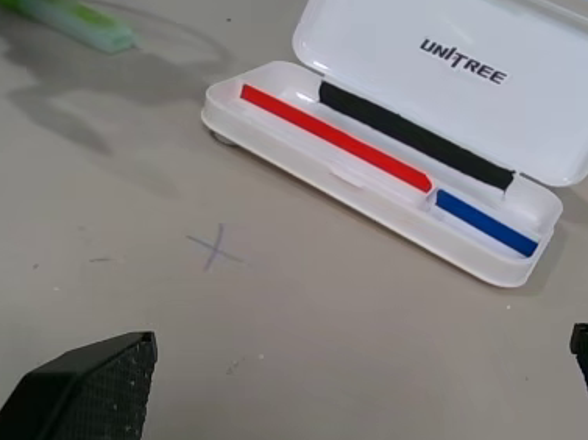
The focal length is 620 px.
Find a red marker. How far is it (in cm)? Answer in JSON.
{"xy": [337, 138], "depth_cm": 33.2}
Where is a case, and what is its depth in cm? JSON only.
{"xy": [521, 80], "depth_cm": 31.8}
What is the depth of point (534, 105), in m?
0.320
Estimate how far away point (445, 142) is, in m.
0.335
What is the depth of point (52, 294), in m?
0.237
